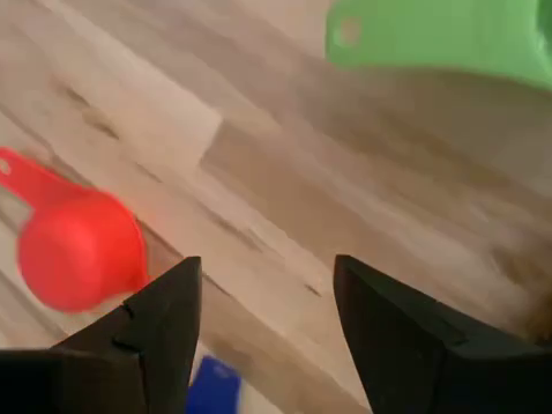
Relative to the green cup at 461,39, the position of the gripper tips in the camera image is lower.
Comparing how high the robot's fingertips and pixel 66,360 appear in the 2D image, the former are higher.
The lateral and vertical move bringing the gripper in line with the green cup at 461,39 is 6.8cm right and 6.4cm up.
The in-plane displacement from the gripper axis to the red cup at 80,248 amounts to 10.1cm left and 4.2cm down.
